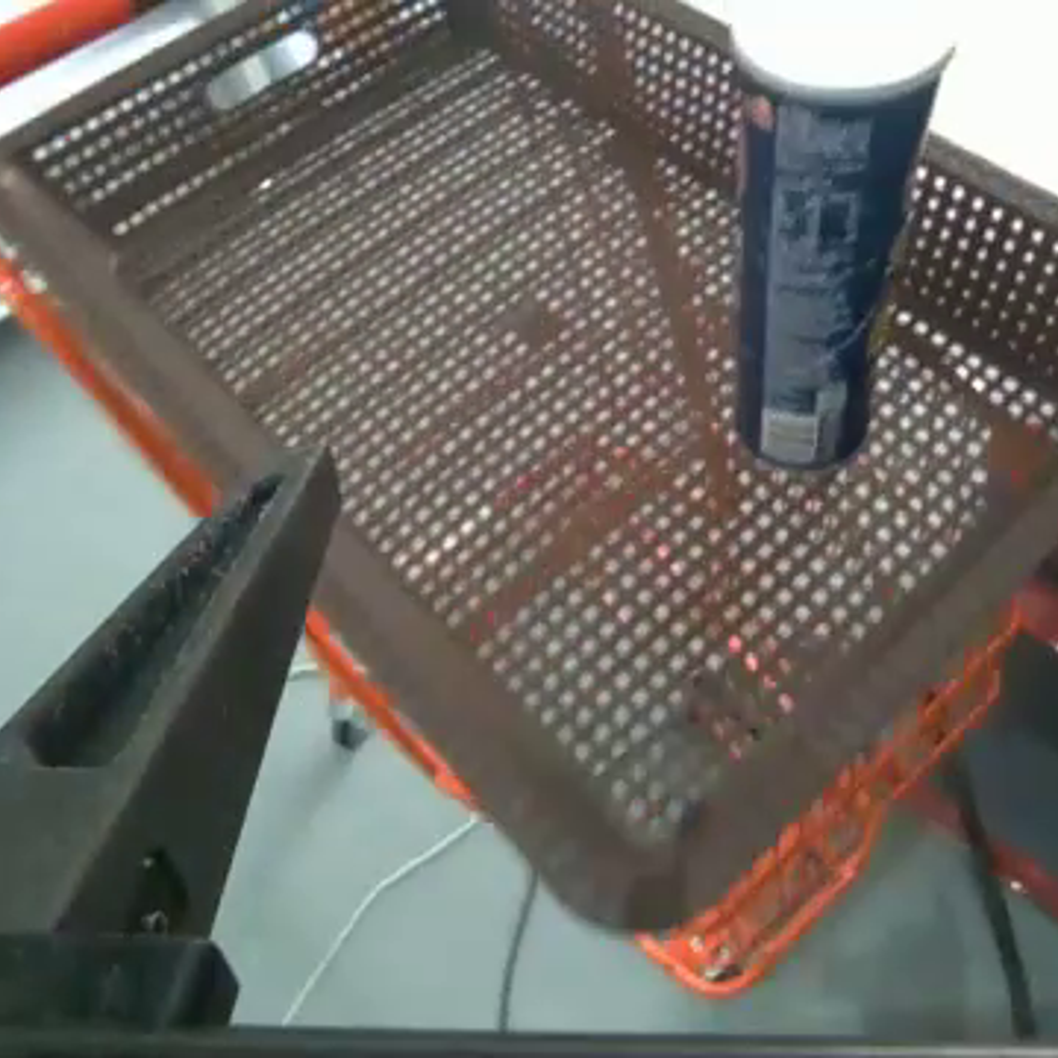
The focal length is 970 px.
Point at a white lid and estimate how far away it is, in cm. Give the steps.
Pixel: (847, 48)
Endpoints: (736, 48), (953, 48)
Size in pixels = 953 − 736 = 217 px
Real size ≈ 6.0 cm
Depth = focal length × real size ÷ size in pixels = 970 × 6.0 ÷ 217 = 26.8 cm
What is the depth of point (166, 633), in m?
0.095
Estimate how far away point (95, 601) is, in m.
1.111
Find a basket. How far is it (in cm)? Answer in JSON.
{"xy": [383, 263], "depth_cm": 50.7}
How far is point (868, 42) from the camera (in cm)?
26.6
